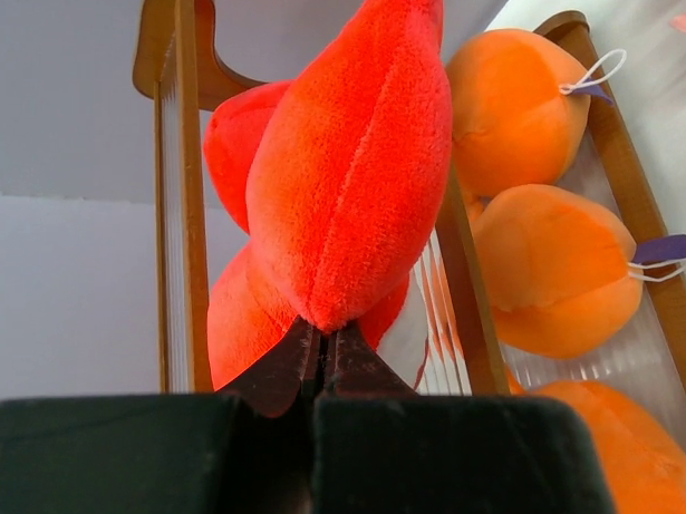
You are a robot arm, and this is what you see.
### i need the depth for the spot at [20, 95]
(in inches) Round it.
About 15 in.

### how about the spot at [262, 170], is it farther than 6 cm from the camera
Yes.

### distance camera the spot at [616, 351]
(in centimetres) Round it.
About 30 cm.

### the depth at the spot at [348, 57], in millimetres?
About 118 mm.

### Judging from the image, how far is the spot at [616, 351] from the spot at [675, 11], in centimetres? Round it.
About 23 cm.

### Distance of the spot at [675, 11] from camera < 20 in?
Yes.

